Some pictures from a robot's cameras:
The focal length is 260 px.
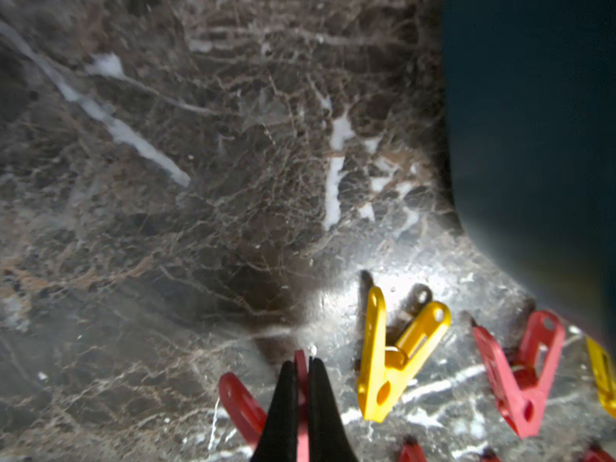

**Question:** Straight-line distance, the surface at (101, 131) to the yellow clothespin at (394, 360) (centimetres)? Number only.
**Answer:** 13.7

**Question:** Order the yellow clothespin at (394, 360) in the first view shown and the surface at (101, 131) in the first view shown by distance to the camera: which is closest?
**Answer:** surface at (101, 131) in the first view shown

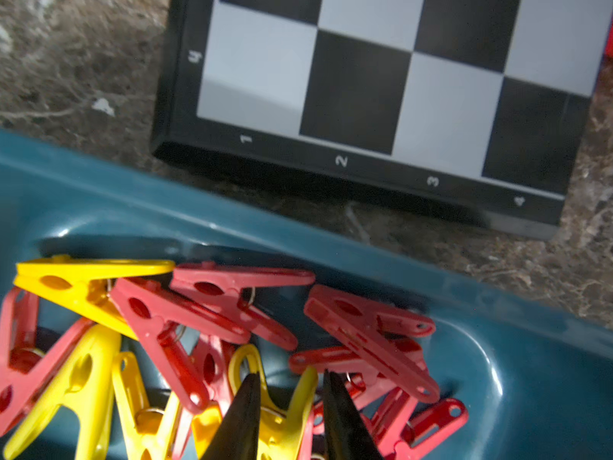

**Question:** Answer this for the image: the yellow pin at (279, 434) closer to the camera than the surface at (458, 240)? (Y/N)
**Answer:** Y

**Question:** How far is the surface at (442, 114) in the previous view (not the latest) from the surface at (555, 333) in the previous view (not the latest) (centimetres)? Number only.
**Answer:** 9.5

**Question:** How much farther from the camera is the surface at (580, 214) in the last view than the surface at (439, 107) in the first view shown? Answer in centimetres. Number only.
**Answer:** 3.9

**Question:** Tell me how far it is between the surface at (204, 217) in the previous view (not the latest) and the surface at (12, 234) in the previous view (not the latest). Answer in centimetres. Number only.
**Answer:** 7.2

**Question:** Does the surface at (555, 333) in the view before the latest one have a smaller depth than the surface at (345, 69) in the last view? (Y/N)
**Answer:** N

